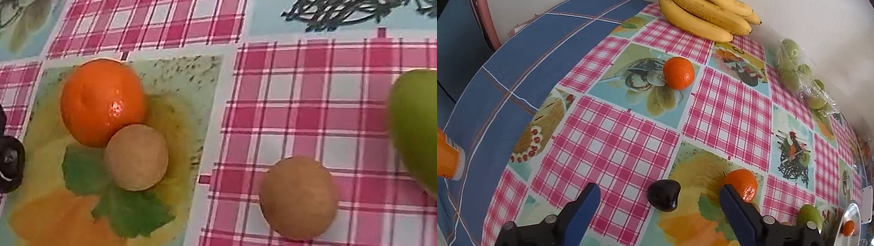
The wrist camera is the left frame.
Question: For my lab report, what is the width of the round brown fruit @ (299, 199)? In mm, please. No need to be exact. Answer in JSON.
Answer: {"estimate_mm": 27}

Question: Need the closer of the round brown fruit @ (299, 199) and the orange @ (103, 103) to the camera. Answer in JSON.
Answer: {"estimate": "round brown fruit"}

